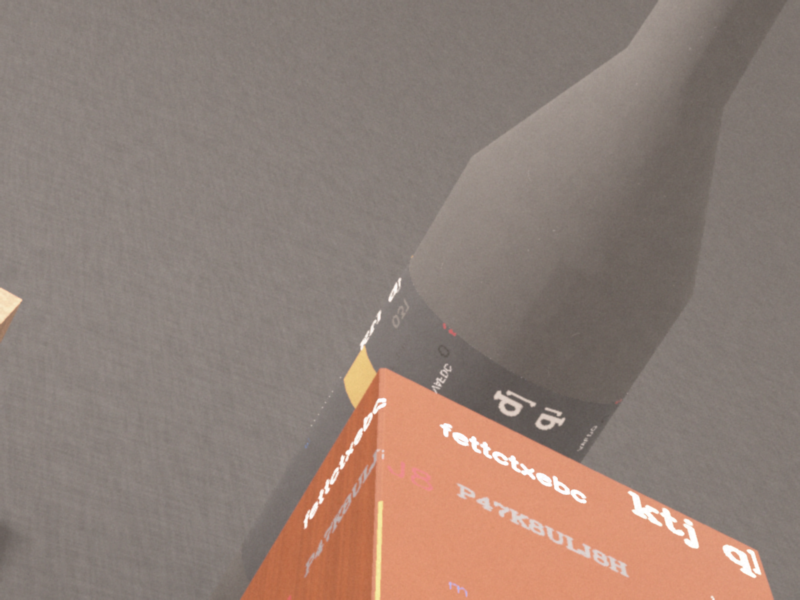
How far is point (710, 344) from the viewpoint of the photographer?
1.111m

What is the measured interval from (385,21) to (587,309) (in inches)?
36.41

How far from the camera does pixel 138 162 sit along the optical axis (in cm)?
89.3

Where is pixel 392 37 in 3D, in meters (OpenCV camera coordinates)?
(-0.006, -0.201, 1.352)

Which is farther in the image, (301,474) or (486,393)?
(301,474)

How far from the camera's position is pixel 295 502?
1.759 feet

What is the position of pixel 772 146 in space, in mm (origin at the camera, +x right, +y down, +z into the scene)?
(365, -150, 1732)

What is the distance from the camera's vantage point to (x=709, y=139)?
0.492 m

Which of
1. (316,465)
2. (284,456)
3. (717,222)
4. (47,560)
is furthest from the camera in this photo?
(717,222)

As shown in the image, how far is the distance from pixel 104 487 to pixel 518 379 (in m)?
0.196

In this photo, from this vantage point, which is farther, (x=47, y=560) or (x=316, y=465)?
(x=47, y=560)

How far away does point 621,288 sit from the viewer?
48.4cm

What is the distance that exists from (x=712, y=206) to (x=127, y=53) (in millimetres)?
567

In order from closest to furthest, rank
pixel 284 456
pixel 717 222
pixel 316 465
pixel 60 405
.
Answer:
pixel 316 465 < pixel 60 405 < pixel 284 456 < pixel 717 222

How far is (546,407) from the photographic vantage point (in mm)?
499

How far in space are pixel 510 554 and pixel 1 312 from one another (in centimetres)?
31.2

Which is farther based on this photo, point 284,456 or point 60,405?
point 284,456

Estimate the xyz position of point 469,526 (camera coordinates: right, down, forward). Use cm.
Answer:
(1.0, 3.3, 25.9)

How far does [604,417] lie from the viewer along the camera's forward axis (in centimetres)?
51.6

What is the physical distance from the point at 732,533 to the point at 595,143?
436mm

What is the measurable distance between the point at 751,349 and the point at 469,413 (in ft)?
2.884

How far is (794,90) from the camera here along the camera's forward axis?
2.073 metres

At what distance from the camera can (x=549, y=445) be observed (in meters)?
0.508
